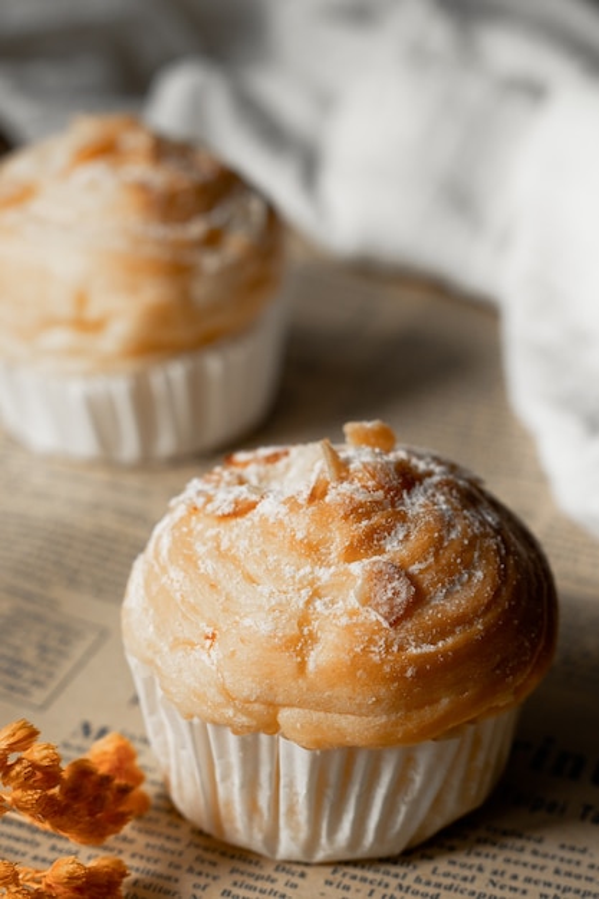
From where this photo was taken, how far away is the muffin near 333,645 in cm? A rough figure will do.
33 cm.
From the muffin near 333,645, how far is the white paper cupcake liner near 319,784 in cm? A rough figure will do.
3 cm.
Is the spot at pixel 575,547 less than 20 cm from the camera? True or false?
False.
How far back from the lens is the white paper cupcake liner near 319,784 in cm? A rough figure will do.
34 cm.
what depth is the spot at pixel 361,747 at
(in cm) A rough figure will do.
33 cm.
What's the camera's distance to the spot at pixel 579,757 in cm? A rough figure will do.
38 cm.
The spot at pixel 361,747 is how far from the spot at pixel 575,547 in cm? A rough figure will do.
13 cm.
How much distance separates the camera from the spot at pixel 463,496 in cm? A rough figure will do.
35 cm.
